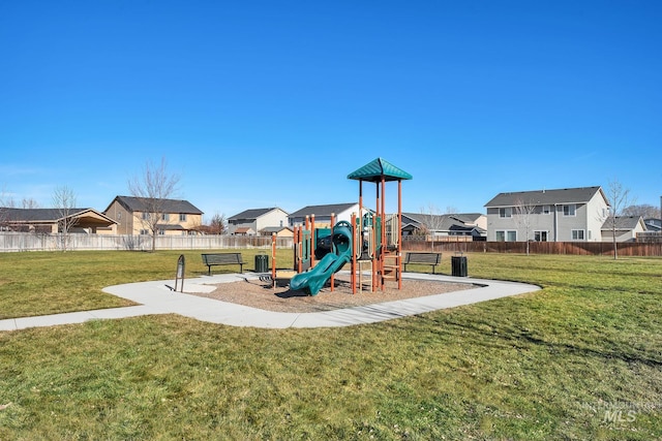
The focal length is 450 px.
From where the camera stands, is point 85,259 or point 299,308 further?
point 85,259

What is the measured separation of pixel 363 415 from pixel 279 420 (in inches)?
30.7

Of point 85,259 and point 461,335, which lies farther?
point 85,259

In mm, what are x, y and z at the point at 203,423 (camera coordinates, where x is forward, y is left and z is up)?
(3992, 1142, -1822)

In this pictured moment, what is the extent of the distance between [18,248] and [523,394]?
45.6 meters

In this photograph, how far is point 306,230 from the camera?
13.5 metres

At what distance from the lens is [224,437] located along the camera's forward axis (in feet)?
12.3

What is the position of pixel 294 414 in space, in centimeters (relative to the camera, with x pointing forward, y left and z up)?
(419, 34, -182)

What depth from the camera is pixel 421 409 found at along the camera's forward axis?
4.31 m

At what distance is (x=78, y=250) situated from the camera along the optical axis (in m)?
42.6

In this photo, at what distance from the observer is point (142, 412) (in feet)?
13.8

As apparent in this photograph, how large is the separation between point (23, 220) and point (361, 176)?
52242 mm

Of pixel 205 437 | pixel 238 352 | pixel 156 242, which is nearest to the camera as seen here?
pixel 205 437

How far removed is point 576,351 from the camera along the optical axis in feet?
21.0

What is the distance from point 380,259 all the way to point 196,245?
4239 centimetres

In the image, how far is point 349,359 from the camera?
5.89m

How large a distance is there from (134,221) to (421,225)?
42.1 meters

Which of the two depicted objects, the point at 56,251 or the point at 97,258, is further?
the point at 56,251

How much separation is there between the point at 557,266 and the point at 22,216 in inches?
2212

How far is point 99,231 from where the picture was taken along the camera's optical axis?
64.5 m

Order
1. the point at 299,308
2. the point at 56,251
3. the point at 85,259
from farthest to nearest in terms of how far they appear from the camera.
the point at 56,251, the point at 85,259, the point at 299,308

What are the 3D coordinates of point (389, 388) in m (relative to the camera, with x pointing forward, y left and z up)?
(4.88, -0.64, -1.84)

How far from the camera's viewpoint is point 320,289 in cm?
1260
